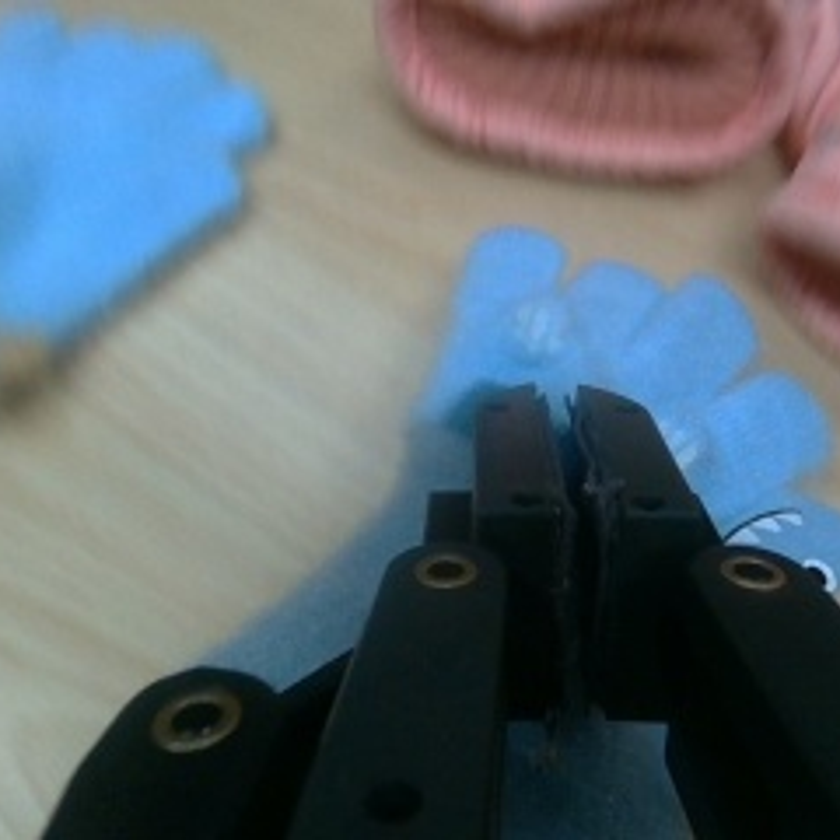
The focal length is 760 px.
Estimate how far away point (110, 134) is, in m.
0.170
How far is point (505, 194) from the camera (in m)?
0.188
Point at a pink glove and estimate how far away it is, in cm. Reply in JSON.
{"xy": [586, 85], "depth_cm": 17.8}
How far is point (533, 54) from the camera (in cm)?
17.5
